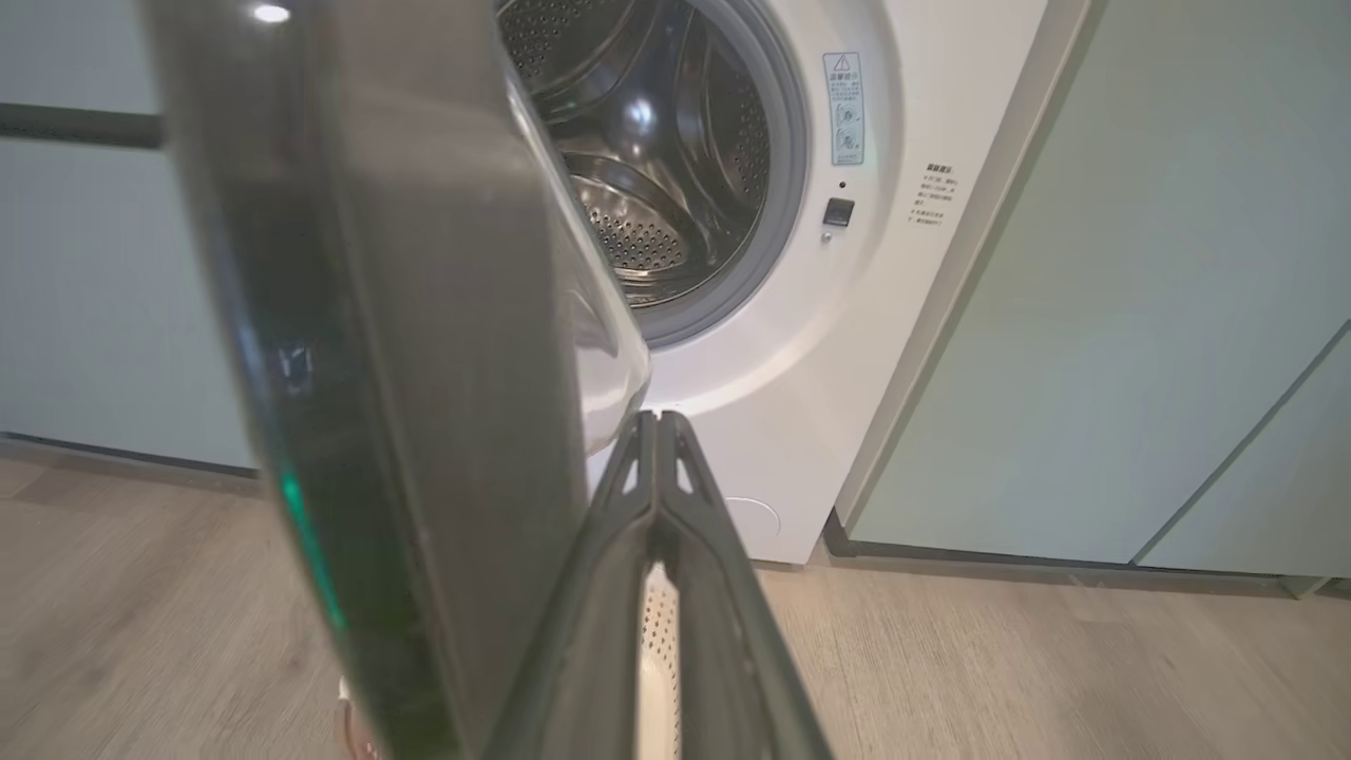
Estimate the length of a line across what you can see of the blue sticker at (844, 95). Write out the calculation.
True span ≈ 7.9 cm
Edge pixels: (841, 53), (851, 163)
Span in pixels = sqrt((851 - 841)^2 + (163 - 53)^2) = 110 px
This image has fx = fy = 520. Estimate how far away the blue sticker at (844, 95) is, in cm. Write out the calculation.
Distance = focal length * true span / span in pixels = 520 * 7.9 / 110 = 37.3 cm
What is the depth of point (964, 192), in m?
0.406
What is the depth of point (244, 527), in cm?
67.1
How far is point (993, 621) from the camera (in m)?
0.688
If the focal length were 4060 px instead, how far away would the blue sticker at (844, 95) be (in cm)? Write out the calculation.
Distance = focal length * true span / span in pixels = 4060 * 7.9 / 110 = 291.6 cm
